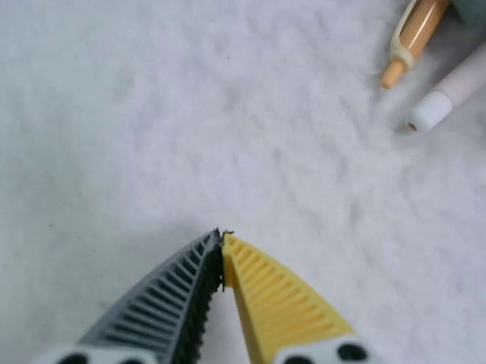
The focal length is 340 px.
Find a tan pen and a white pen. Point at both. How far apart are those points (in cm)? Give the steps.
Tan pen: pixel (422, 15), depth ≈ 16.6 cm
White pen: pixel (466, 79), depth ≈ 15.8 cm
Difference in the image plane ≈ 3.7 cm
Depth difference = 16.6 − 15.8 = 0.8 cm
Total distance = √(difference in the image plane² + depth difference²) = √(3.7² + 0.8²) = 3.8 cm
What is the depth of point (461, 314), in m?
0.153
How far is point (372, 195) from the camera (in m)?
0.167
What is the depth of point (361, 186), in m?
0.169
